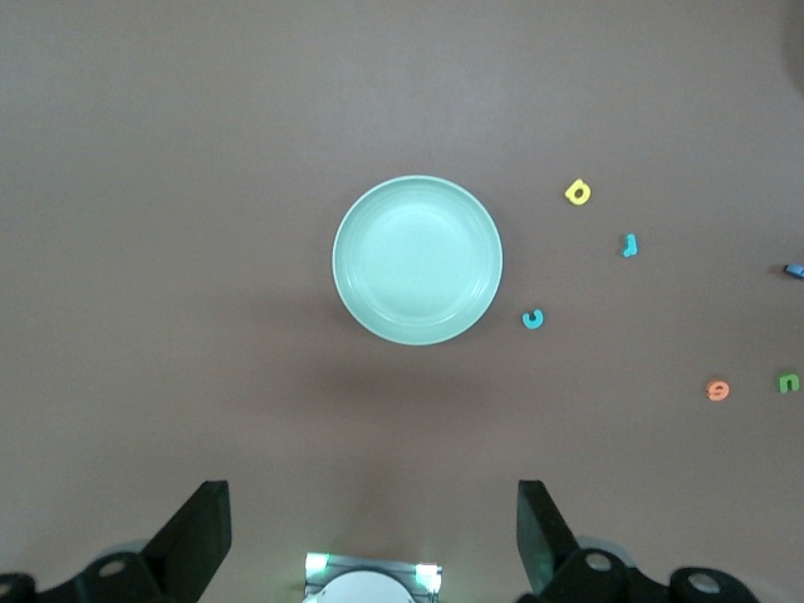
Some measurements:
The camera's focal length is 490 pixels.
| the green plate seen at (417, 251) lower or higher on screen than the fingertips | higher |
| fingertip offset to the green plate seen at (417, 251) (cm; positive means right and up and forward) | (2, 9, 43) |
